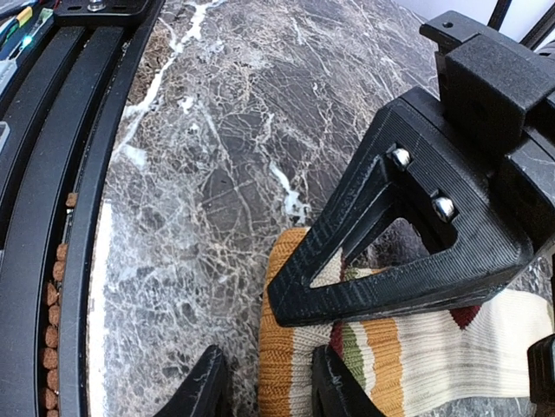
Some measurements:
Question: Can you estimate how far point (275, 220) is from point (133, 24)? Report lengths in mm.
Answer: 165

Question: From this vantage point, how far off is point (124, 317)? Report lengths in mm.
Answer: 93

Question: I'd like the distance from the camera to point (299, 28). Report lengths in mm.
Answer: 219

Question: Depth-wise, which is further back, point (133, 24) or point (362, 29)?
Answer: point (362, 29)

Question: how far is it point (231, 66) to point (299, 28)
Report lengths in mm.
Answer: 95

Question: Kindly provide the distance between point (124, 317) and point (394, 16). Report lengths in mm.
Answer: 447

